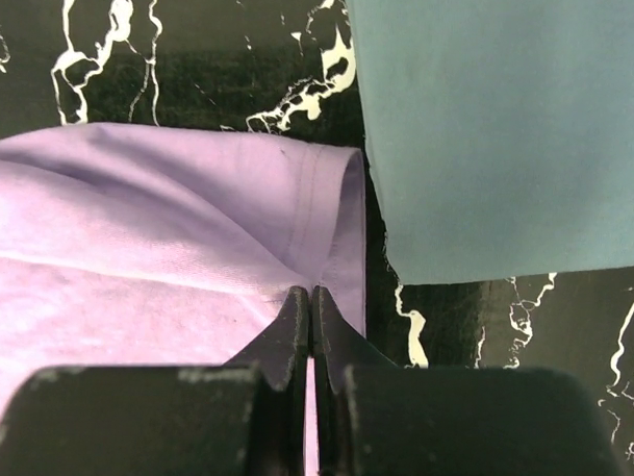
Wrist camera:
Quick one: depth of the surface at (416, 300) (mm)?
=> 195 millimeters.
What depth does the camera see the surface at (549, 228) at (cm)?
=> 13.5 centimeters.
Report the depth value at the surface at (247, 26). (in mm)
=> 181 millimeters.
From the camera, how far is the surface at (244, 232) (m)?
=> 0.188 meters.
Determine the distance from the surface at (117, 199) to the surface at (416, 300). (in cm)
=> 15.0 centimeters.
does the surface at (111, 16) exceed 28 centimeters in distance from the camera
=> No.
